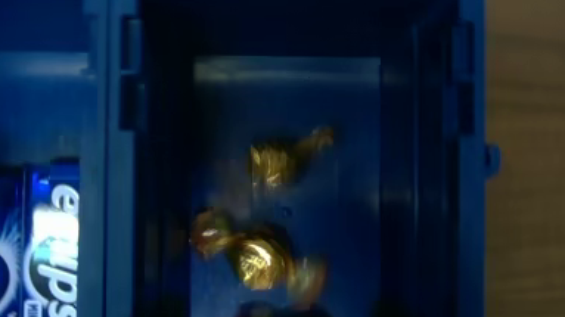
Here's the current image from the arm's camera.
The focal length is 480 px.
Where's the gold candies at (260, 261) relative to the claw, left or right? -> Left.
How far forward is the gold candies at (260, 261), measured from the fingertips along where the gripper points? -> Around 3.0 inches.
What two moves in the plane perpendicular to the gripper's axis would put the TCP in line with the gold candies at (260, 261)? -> 0.4 inches to the left, 2.4 inches down.
